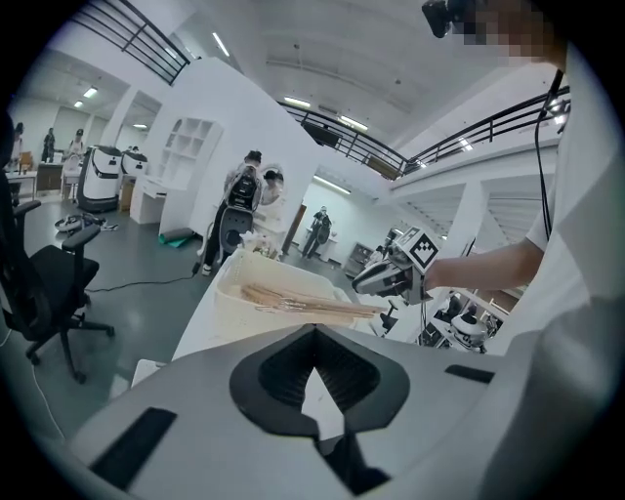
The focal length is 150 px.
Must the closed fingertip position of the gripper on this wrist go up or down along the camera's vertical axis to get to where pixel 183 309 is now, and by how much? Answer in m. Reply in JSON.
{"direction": "down", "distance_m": 0.483}

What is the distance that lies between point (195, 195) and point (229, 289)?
2478 millimetres

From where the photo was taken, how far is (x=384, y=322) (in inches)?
81.07

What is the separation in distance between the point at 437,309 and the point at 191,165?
12.680 feet

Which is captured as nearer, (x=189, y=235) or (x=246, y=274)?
(x=246, y=274)

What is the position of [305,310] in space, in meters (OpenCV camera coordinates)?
(-0.014, 0.128, 0.312)

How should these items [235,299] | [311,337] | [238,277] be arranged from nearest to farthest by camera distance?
[311,337] → [235,299] → [238,277]

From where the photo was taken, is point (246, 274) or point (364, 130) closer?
point (246, 274)

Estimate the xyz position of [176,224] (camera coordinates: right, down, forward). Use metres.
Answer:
(-2.129, -0.441, 1.828)

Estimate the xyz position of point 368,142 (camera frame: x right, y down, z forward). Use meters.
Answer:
(1.567, -3.034, 3.372)

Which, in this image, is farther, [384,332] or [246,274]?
[384,332]

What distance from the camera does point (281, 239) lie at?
7.007 ft

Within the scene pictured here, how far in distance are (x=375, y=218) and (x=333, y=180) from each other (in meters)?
1.801

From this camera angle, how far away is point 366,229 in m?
4.572

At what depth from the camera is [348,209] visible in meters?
4.429

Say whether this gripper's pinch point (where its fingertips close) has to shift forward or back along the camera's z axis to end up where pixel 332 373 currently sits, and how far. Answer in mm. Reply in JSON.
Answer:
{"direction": "back", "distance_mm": 30}

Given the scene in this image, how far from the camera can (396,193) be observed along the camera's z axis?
3040 millimetres

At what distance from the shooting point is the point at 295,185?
6.718 ft

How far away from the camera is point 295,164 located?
196.4cm

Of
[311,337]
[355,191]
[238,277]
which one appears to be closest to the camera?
[311,337]

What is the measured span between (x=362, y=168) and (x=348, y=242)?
2250 mm

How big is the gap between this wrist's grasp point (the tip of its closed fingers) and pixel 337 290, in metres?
0.427

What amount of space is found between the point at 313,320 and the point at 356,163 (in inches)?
154.96

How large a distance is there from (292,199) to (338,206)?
103.51 inches

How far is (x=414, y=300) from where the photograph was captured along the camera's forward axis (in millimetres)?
287

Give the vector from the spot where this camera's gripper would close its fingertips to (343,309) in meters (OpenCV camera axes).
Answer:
(0.068, 0.085, 0.230)

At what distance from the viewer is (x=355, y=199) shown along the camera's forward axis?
4.366 m
